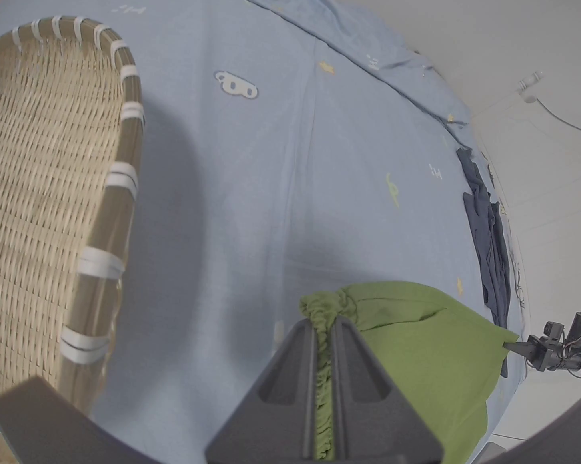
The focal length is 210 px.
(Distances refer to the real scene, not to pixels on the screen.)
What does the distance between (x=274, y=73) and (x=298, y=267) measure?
0.786 feet

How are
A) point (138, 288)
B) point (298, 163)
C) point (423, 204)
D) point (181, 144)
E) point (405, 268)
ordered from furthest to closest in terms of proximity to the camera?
point (423, 204), point (405, 268), point (298, 163), point (181, 144), point (138, 288)

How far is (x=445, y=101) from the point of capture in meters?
0.474

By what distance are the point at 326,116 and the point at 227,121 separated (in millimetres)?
132

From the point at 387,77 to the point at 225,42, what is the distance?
1.236ft

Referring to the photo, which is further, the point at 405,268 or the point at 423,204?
the point at 423,204

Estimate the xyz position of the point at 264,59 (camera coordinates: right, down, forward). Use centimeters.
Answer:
(-4.3, -22.7, 22.3)

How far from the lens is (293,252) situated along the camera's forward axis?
0.563 ft

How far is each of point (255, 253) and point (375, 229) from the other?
0.141 metres

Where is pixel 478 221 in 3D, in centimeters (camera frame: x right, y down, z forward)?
(48.6, -1.9, 40.6)

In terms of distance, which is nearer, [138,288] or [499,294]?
[138,288]

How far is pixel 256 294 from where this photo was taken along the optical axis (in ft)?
0.492

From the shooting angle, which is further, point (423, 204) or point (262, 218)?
point (423, 204)

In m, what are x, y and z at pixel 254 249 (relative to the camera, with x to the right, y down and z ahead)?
(-0.027, 0.014, 0.158)

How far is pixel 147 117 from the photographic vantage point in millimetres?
143

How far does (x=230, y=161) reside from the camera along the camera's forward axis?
0.168 meters

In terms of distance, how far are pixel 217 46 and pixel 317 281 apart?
0.295 m

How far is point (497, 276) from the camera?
15.65 inches

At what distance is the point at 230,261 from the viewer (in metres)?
0.148

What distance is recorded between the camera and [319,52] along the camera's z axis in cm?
29.4

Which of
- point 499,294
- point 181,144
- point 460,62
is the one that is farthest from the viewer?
point 460,62

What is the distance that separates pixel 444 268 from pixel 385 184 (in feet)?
0.572

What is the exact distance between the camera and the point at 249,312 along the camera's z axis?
14.4 cm
